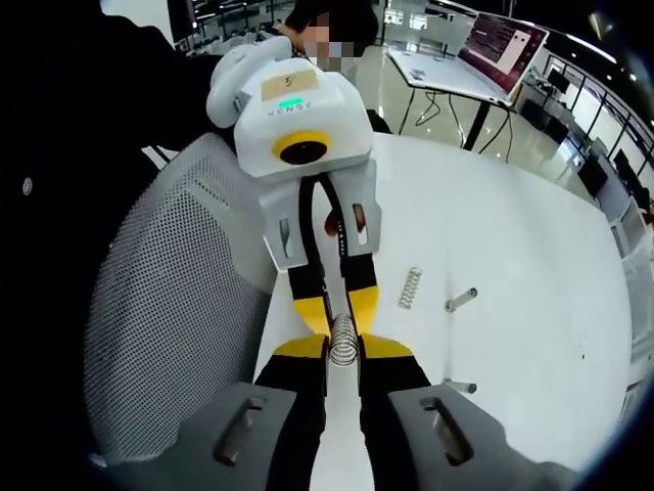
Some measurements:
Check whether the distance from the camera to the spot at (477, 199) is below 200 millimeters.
No.
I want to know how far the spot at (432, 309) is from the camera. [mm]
237 millimeters.
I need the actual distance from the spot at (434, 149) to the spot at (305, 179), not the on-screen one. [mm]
394 millimeters.
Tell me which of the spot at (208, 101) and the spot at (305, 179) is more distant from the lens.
The spot at (305, 179).
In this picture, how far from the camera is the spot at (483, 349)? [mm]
203 millimeters.
